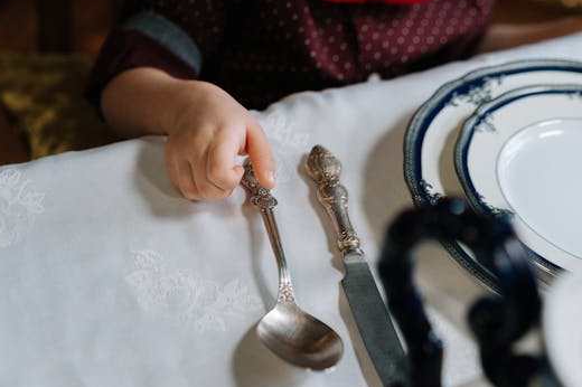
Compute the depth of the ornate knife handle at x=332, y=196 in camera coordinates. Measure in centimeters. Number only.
79.5
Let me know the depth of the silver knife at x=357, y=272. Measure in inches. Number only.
29.6
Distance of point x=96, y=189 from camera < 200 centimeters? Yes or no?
yes
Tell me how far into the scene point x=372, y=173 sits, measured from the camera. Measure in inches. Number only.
32.4
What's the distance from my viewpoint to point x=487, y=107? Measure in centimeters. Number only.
83.7
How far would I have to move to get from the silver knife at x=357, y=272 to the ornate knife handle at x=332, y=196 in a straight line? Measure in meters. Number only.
0.070
